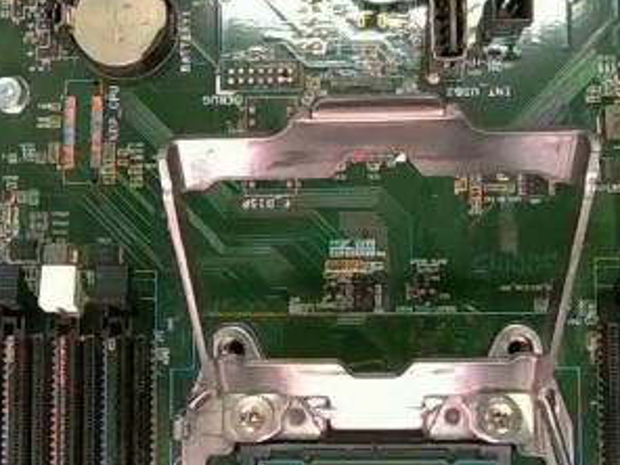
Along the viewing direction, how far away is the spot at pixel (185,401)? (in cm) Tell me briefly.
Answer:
Approximately 16.4 centimeters.
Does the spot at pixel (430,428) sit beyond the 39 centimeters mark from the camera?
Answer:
No
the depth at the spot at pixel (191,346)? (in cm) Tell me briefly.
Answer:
About 16.5 centimeters.
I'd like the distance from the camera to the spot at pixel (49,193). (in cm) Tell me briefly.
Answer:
The camera is 17.0 centimeters from the spot at pixel (49,193).
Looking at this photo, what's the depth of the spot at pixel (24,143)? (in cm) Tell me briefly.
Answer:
Depth: 17.1 centimeters.
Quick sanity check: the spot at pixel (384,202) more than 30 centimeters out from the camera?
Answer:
No
